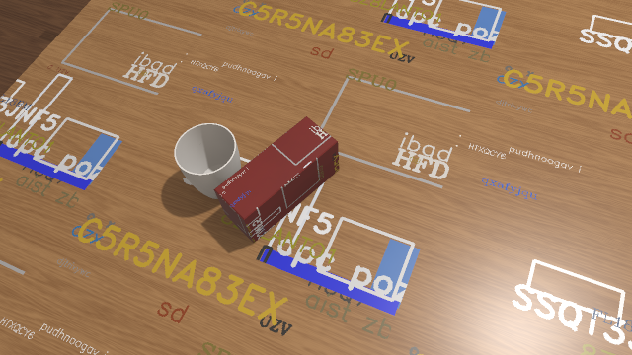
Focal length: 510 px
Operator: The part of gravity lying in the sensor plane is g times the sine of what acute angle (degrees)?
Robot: 31
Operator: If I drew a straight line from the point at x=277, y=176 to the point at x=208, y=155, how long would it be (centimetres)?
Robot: 8.6
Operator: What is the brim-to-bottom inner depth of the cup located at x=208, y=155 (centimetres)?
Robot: 5.2
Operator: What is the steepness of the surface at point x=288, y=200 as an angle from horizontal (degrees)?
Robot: 90
